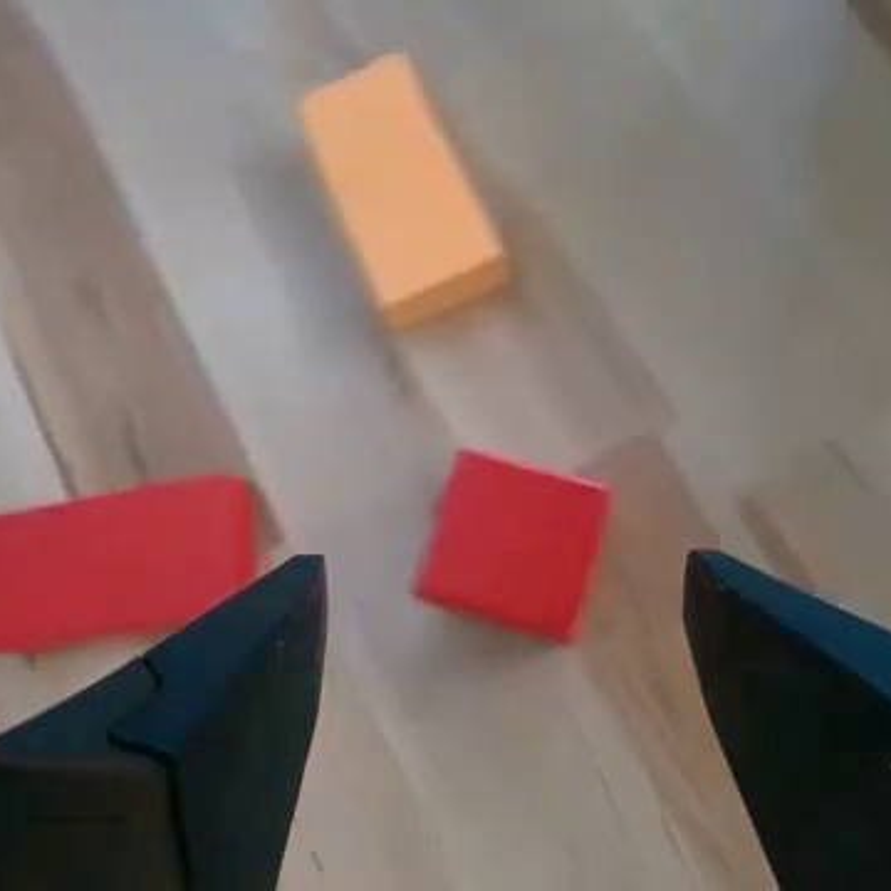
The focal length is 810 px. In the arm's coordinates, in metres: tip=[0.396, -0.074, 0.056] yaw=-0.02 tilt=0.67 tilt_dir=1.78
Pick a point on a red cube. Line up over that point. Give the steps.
Red cube: at (516, 543)
Going straight down, the gripper lands at: (535, 609)
Error right in the image: about -0.003 m
Error up in the image: about 0.013 m
Image right, in the arm's axes = (cos(yaw), sin(yaw)) = (cos(-0.02), sin(-0.02)) = (1.000, -0.020)
Image up, in the arm's axes = (-sin(yaw), cos(yaw)) = (0.020, 1.000)
Move = error right * image right + error up * image up = -0.003 * (1.000, -0.020) + 0.013 * (0.020, 1.000) = (-0.003, 0.013) m
Target = tip + move = (0.396, -0.074) + (-0.003, 0.013) = (0.393, -0.061) m
Length of the move = sqrt((-0.003)^2 + 0.013^2) = 0.013 m
Lined up before moving (within 0.02 m)? 0.013 < 0.02, so yes
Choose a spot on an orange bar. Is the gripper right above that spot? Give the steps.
Orange bar: at (402, 186)
Going straight down, the gripper lands at: (535, 609)
Error right in the image: about -0.028 m
Error up in the image: about 0.096 m
Image right, in the arm's axes = (cos(yaw), sin(yaw)) = (cos(-0.02), sin(-0.02)) = (1.000, -0.020)
Image up, in the arm's axes = (-sin(yaw), cos(yaw)) = (0.020, 1.000)
Move = error right * image right + error up * image up = -0.028 * (1.000, -0.020) + 0.096 * (0.020, 1.000) = (-0.026, 0.097) m
Target = tip + move = (0.396, -0.074) + (-0.026, 0.097) = (0.370, 0.023) m
Length of the move = sqrt((-0.026)^2 + 0.097^2) = 0.100 m
Lined up (within 0.02 m)? 0.100 >= 0.02, so no
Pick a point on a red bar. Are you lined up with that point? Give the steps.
Red bar: at (112, 563)
Going straight down, the gripper lands at: (535, 609)
Error right in the image: about -0.090 m
Error up in the image: about 0.012 m
Image right, in the arm's axes = (cos(yaw), sin(yaw)) = (cos(-0.02), sin(-0.02)) = (1.000, -0.020)
Image up, in the arm's axes = (-sin(yaw), cos(yaw)) = (0.020, 1.000)
Move = error right * image right + error up * image up = -0.090 * (1.000, -0.020) + 0.012 * (0.020, 1.000) = (-0.090, 0.014) m
Target = tip + move = (0.396, -0.074) + (-0.090, 0.014) = (0.306, -0.060) m
Length of the move = sqrt((-0.090)^2 + 0.014^2) = 0.091 m
Lined up (within 0.02 m)? 0.091 >= 0.02, so no
